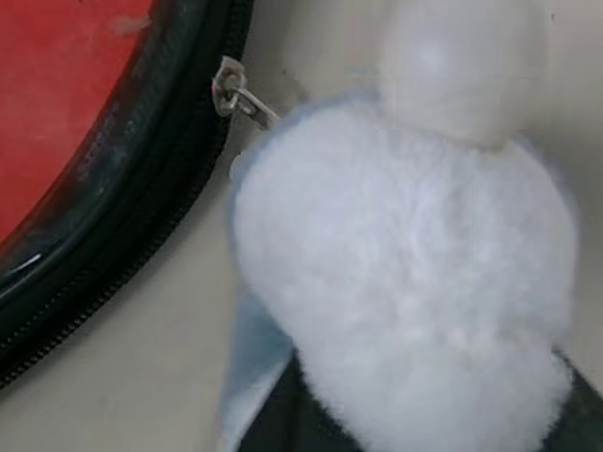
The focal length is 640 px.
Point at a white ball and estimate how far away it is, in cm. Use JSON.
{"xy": [464, 49], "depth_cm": 6.5}
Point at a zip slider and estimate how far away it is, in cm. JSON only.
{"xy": [231, 96], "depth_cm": 14.0}
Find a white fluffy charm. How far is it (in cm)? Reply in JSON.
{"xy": [403, 226], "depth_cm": 6.6}
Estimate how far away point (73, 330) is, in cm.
14.9
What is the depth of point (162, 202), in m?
0.14
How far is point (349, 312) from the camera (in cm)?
6.6
